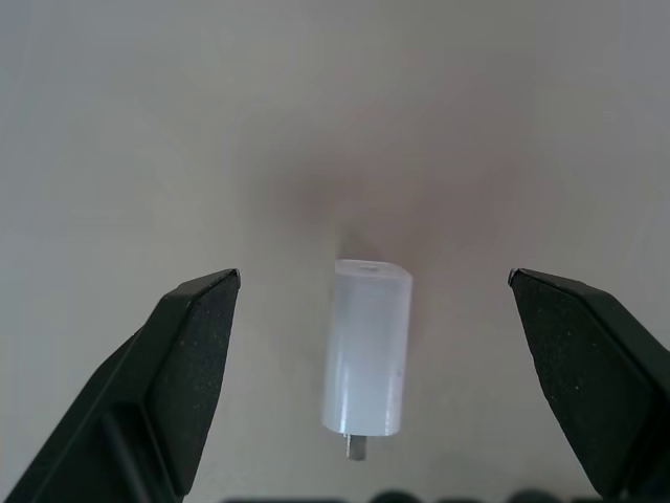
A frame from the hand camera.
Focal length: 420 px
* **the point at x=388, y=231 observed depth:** 13.7 centimeters
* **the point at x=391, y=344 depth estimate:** 11.8 centimeters
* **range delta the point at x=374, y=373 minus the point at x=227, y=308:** 2.3 centimeters
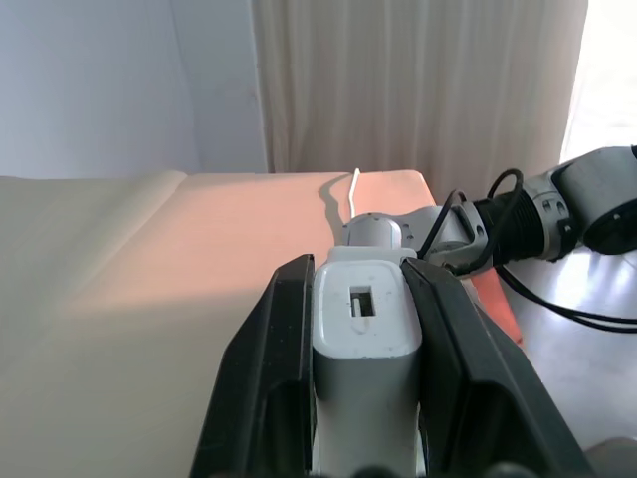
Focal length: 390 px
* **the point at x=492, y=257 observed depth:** 28.9 centimeters
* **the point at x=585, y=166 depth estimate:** 28.2 centimeters
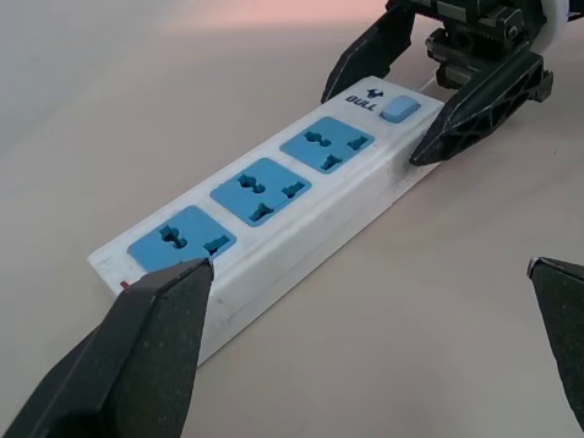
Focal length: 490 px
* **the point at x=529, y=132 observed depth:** 24.9 centimeters
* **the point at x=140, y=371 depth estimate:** 6.7 centimeters
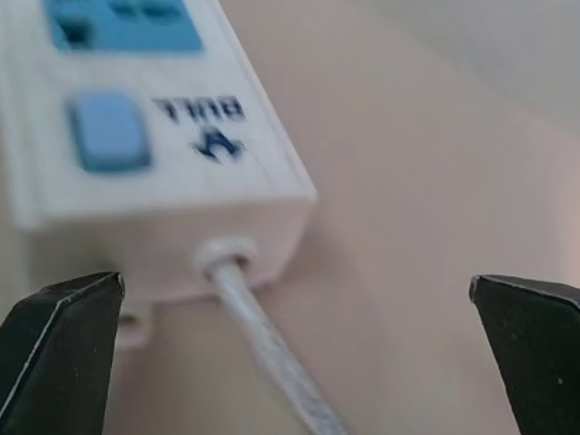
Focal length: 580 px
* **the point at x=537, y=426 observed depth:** 8.5 centimeters
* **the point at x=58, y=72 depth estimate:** 11.1 centimeters
